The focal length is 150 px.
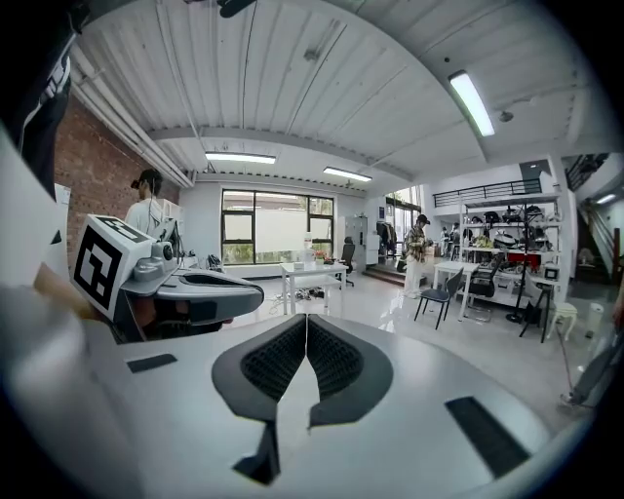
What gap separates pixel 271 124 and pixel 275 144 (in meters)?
0.345

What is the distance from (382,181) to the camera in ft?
13.430

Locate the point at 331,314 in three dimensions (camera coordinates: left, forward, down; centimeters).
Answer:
(-35.5, 215.0, 108.5)

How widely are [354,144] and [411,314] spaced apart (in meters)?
3.101

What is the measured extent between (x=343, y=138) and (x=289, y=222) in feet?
9.506

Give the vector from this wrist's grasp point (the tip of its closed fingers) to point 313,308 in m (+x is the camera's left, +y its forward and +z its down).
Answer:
(-0.080, 2.253, 1.022)

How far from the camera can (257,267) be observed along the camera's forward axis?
409.8 cm

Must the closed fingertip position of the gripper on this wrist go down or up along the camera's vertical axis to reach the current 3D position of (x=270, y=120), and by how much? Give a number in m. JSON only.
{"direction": "up", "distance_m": 1.906}

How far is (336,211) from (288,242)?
1884mm

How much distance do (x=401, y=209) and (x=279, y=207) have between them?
14.414 feet

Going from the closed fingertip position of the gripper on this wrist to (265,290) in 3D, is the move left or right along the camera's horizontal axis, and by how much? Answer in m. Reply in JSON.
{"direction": "left", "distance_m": 0.970}

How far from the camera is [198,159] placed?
256.7cm

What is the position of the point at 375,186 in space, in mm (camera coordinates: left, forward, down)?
(-2254, 4549, -1959)

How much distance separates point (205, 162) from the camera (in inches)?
108.41

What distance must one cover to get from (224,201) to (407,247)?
15.501ft

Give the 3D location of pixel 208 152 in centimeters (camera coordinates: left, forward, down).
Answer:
(162.5, 187.5, -148.6)

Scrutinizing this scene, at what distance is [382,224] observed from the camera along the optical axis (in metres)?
5.136

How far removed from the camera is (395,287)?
10.689 ft

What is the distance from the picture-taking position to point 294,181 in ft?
13.622

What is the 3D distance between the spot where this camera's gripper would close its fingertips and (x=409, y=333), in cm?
214.6

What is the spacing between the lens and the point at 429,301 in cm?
221.0

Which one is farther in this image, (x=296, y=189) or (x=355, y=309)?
(x=296, y=189)

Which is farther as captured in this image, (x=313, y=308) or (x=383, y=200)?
(x=383, y=200)

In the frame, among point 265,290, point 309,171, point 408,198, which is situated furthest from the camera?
point 408,198

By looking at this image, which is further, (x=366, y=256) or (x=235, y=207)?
(x=366, y=256)

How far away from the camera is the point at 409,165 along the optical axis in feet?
9.354

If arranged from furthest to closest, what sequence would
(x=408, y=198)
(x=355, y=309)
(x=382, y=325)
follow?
(x=408, y=198) > (x=355, y=309) > (x=382, y=325)
